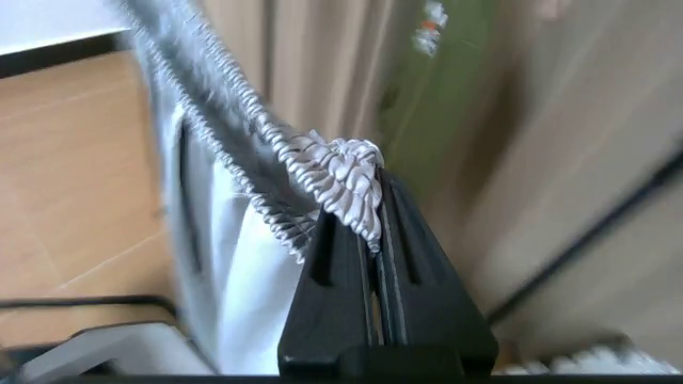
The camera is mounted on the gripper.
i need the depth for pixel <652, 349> About 65.8 cm.
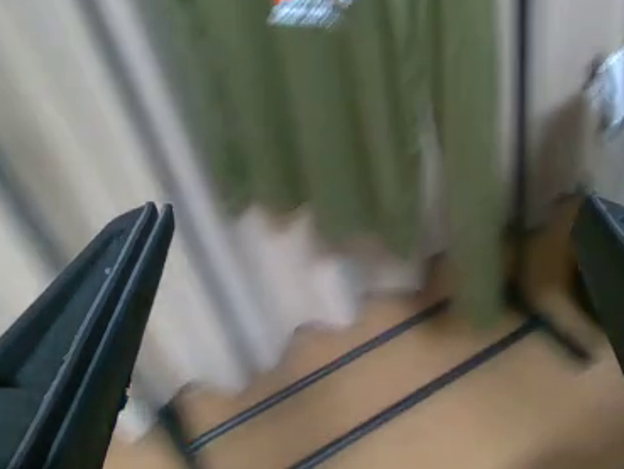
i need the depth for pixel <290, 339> About 122.2 cm.
